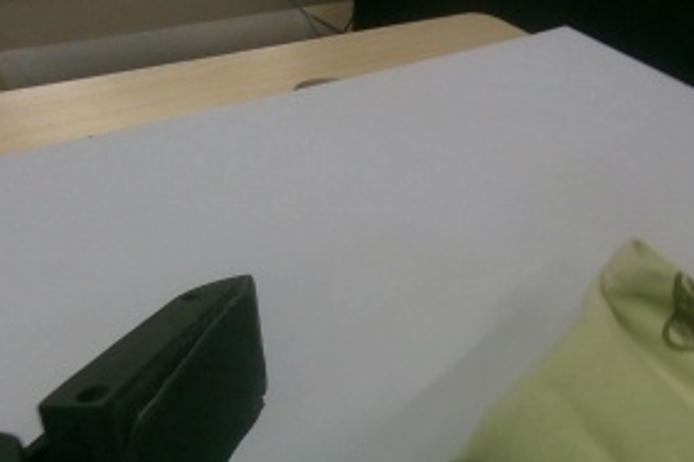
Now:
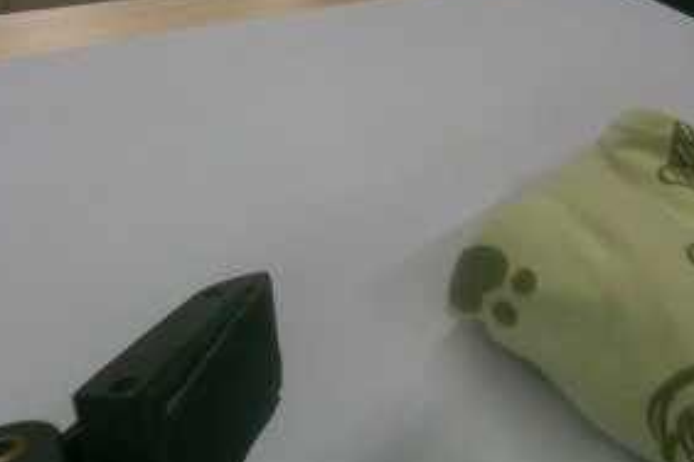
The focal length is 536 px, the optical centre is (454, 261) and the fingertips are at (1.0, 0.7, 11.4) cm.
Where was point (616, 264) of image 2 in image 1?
out of view
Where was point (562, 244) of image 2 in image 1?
out of view
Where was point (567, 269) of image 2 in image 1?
out of view
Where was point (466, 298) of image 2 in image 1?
out of view
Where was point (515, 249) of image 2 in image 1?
out of view
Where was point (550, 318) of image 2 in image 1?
out of view
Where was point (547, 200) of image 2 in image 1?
[548, 393]
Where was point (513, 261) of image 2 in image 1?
out of view
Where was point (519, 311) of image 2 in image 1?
out of view
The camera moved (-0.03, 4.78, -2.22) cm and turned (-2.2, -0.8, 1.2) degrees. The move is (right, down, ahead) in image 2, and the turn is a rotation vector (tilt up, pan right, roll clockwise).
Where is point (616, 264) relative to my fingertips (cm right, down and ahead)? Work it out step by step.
Same point in image 1: out of view, so can't triangulate
Estimated depth ≈ 14.7 cm
Right of the camera = (x - centre x) * depth / focal length = (616 - 454) * 14.7 / 536 = 4.4 cm
Down from the camera = (y - centre y) * depth / focal length = (264 - 261) * 14.7 / 536 = 0.1 cm
From the fingertips = (right, down, depth) - fingertips = (4.4, 0.1, 14.7) - (1.0, 0.7, 11.4) = (3.4, -0.6, 3.3) cm
If I closed now, would that point be between the fingertips? no
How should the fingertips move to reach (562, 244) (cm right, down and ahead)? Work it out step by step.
Same point in image 1: out of view, so can't triangulate
Estimated depth ≈ 15.0 cm
Right of the camera = (x - centre x) * depth / focal length = (562 - 454) * 15.0 / 536 = 3.0 cm
Down from the camera = (y - centre y) * depth / focal length = (244 - 261) * 15.0 / 536 = -0.5 cm
From the fingertips = (right, down, depth) - fingertips = (3.0, -0.5, 15.0) - (1.0, 0.7, 11.4) = (2.0, -1.2, 3.6) cm
If I closed now, would that point be between the fingertips? no
